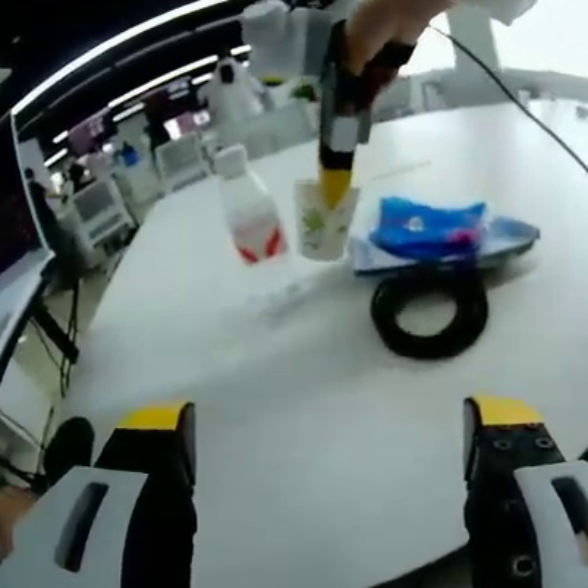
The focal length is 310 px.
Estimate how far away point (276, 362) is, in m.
0.282
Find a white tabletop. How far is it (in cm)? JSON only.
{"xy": [305, 453], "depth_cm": 20.0}
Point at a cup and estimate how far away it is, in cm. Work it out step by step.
Position in the image: (323, 214)
Edge pixels: (295, 216), (350, 227)
Apparent span = sqrt((350 - 295)^2 + (227 - 216)^2) = 56 px
Real span: about 5.8 cm
Distance from the camera = focal length * real span / apparent span = 310 * 5.8 / 56 = 32.1 cm
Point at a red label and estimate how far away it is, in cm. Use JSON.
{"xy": [254, 236], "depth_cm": 29.6}
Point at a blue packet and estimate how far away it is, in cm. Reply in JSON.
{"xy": [428, 226], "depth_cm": 34.7}
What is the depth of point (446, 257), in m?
0.294
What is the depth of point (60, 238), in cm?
242.7
